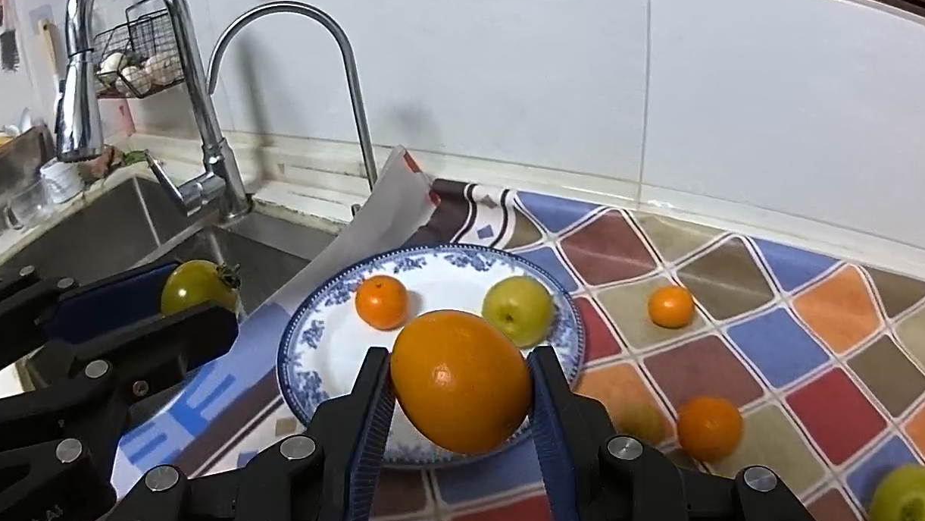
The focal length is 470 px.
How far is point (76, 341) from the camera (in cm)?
11.6
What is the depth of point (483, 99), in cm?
42.6
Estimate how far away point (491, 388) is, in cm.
10.0
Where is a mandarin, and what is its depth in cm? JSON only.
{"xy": [382, 302], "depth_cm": 33.5}
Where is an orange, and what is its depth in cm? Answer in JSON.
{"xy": [461, 380], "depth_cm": 10.0}
